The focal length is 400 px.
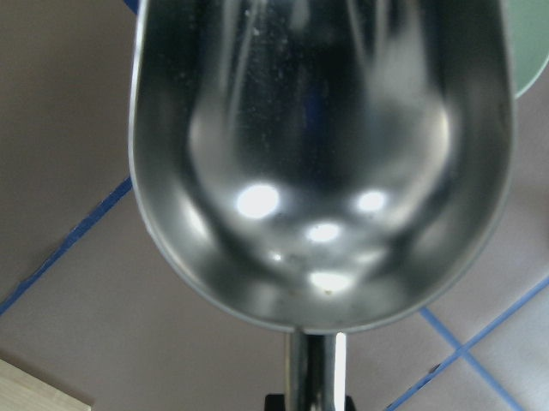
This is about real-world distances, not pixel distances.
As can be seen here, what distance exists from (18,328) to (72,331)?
0.050 m

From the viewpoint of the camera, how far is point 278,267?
0.096m

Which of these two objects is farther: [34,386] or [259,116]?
[34,386]

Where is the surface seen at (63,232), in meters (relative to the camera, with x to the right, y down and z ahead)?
(-0.194, 0.026, 0.361)

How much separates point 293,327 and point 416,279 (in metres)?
0.032

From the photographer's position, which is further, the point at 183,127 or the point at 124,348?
the point at 124,348

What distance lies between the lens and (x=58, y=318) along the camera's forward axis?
0.385 m

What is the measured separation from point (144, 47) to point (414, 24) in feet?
0.219

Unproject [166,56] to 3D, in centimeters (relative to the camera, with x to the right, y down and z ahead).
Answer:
(-2.8, -3.8, 10.1)

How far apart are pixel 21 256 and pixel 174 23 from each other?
0.348 meters

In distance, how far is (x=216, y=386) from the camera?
0.431 metres

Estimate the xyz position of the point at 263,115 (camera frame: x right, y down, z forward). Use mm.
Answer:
(-3, -21, 95)

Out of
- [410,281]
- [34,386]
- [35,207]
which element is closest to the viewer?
[410,281]

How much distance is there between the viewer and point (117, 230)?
367mm

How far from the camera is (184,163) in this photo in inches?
4.03

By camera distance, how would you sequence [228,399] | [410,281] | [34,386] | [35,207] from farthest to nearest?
1. [228,399]
2. [34,386]
3. [35,207]
4. [410,281]

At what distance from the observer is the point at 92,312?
38.7 centimetres

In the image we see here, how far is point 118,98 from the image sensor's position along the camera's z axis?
0.333 meters

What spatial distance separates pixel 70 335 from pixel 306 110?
394 mm

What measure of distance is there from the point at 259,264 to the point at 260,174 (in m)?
0.022

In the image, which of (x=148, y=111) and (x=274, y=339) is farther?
(x=274, y=339)

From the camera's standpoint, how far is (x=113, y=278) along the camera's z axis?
0.380m

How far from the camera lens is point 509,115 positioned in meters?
0.095
